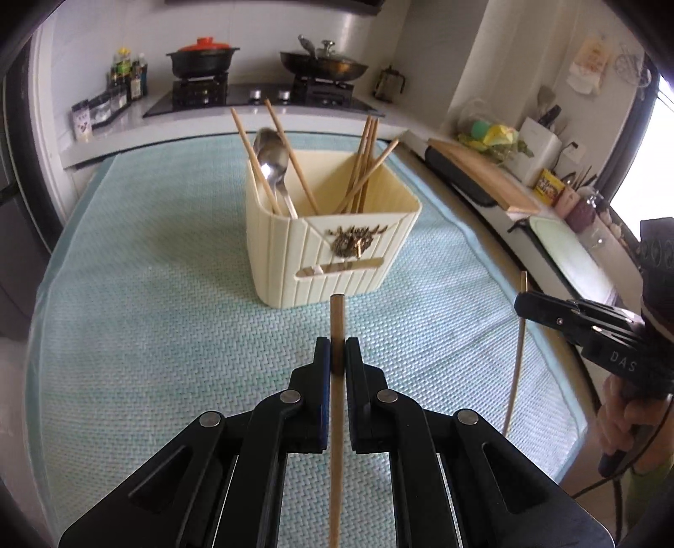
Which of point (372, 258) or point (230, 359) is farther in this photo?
point (372, 258)

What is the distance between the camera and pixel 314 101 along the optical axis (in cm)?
70.6

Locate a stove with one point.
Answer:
[261,95]

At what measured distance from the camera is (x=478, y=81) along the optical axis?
673 millimetres

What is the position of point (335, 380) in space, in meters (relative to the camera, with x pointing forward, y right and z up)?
(0.120, 0.001, -0.049)

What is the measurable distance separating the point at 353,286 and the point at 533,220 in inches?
19.69

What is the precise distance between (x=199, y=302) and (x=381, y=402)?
254 mm

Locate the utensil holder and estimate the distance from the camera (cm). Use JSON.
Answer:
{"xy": [337, 257], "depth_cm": 24.7}

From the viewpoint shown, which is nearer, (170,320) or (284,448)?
(284,448)

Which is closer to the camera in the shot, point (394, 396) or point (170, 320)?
point (394, 396)

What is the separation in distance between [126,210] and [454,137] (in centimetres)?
107.4

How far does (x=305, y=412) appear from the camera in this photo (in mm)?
77

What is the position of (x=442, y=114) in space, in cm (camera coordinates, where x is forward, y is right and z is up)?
(79.9, 41.9, 63.8)

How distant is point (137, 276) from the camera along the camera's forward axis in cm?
26.2

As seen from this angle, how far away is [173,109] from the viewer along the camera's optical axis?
504 mm

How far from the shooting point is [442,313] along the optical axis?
13.24 inches

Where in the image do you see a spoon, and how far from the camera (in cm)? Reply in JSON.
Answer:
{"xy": [274, 165], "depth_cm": 25.1}

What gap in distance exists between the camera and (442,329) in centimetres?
31.8

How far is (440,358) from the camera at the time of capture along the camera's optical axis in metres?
0.291

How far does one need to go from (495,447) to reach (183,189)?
19.84 inches
